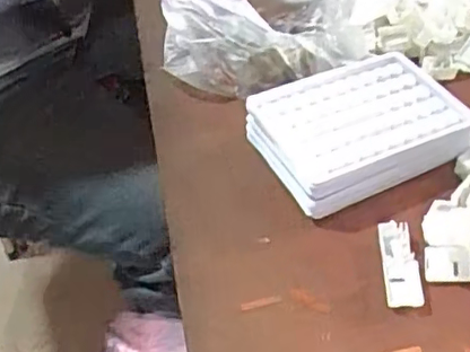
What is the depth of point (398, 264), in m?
0.382
